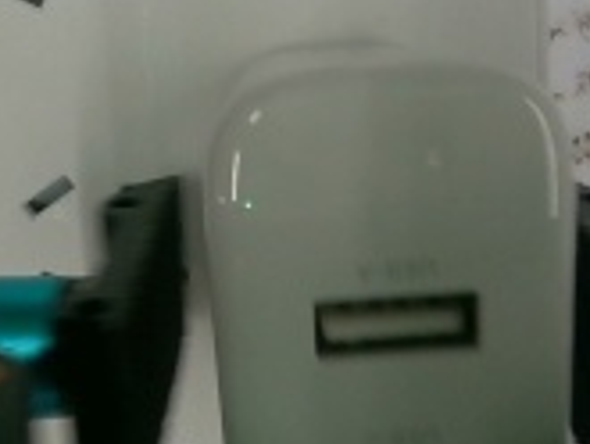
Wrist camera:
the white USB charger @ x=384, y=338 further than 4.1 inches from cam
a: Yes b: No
b
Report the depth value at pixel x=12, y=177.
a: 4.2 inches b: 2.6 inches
a
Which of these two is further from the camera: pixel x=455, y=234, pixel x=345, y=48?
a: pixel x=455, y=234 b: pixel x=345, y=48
b
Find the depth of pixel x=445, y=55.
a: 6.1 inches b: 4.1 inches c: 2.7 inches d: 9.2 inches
b
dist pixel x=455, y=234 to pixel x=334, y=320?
0.5 inches
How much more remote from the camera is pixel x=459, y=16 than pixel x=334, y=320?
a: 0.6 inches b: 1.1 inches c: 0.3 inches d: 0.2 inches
b
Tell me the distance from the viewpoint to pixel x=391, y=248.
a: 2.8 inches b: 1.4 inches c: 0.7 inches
a
